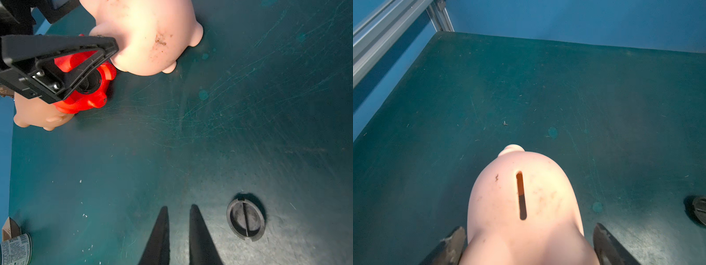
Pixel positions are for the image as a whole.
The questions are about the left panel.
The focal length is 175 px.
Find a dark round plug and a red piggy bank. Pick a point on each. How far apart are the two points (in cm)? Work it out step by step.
Dark round plug: at (245, 219), depth ≈ 17.3 cm
Red piggy bank: at (88, 99), depth ≈ 30.4 cm
Offset in the image plane ≈ 25.3 cm
Depth offset = 30.4 - 17.3 = 13.1 cm
Distance = √(offset in the image plane² + depth offset²) = √(25.3² + 13.1²) = 28.5 cm
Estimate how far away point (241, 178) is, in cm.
18.3
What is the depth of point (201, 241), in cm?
7.3
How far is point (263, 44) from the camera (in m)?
0.185
